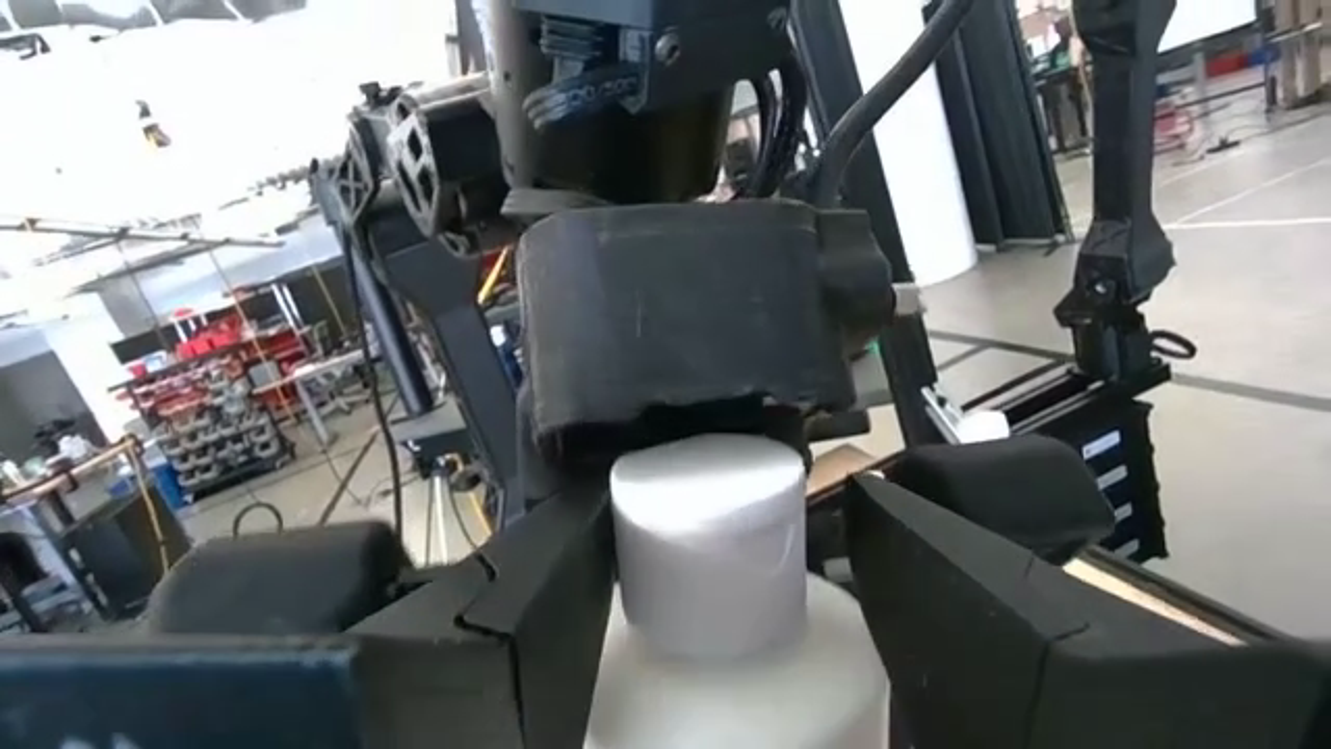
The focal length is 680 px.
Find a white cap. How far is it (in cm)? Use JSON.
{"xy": [703, 489], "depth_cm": 9.3}
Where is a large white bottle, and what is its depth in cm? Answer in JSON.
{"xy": [741, 666], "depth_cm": 9.6}
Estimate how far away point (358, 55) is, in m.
4.374
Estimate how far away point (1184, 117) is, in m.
4.827
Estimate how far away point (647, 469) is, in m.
0.099
